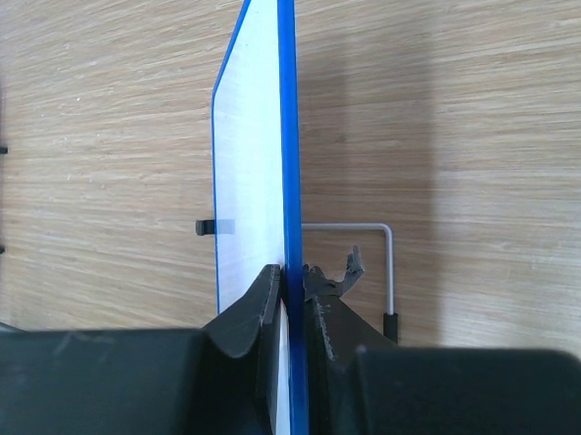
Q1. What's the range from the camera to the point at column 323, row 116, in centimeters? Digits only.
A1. 30.4

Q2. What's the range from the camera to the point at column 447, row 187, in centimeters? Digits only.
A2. 25.7

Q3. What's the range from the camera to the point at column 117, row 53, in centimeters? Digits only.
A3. 43.6

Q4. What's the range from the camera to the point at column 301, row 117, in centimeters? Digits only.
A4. 31.5

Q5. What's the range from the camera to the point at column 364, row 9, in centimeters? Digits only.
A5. 28.8

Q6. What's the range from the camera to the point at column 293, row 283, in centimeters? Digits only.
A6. 12.6

